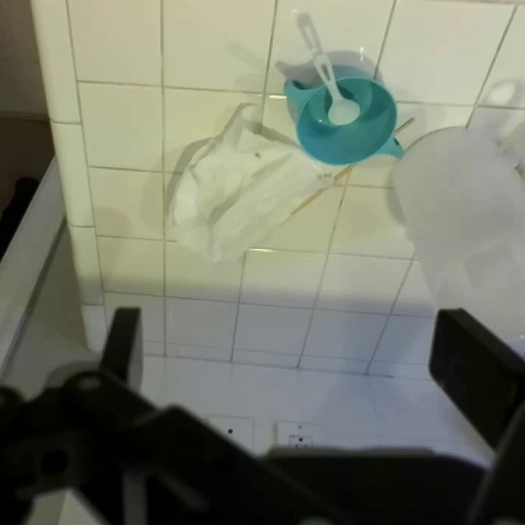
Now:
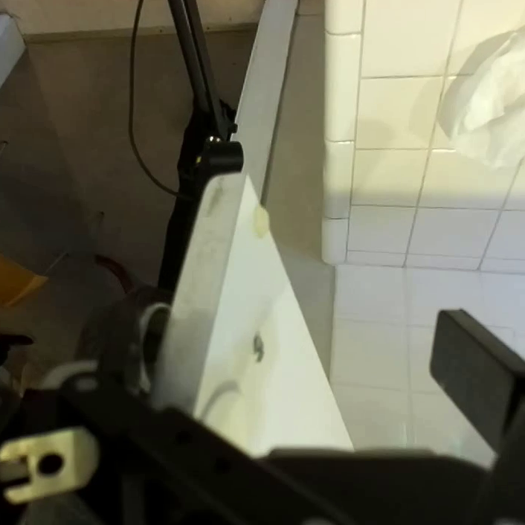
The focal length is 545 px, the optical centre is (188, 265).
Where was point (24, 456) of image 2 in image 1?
on the gripper
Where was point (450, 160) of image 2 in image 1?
[184, 253]
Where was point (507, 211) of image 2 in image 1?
[243, 304]
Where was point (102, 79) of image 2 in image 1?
out of view
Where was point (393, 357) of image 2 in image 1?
hidden
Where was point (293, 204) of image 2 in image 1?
[70, 290]
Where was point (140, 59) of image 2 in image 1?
out of view
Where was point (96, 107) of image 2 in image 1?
out of view
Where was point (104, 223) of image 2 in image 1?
out of view
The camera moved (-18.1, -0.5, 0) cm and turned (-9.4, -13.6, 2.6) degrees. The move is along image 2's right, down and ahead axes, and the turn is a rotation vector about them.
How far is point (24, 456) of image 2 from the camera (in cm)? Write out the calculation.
Same point in image 1: it moves with the camera, so can't triangulate
Depth ≈ 11.0 cm
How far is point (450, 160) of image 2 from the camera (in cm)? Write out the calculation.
Same point in image 1: (184, 253)
Lens distortion: small
With the camera's turn undone = (184, 253) rotated by (9.4, 13.6, -2.6) degrees = (314, 158)
Shift in x = 314 − 450 = -136 px
Pixels from centre = 314 − 188 = 126 px
Depth = (focal length × move right − pixels from centre × move ahead) / shift = (545 × (-18.1) − 126 × 0) / (-136) = (-9864.5 − 0) / (-136) = -9864.5 / (-136) = 72.5 cm
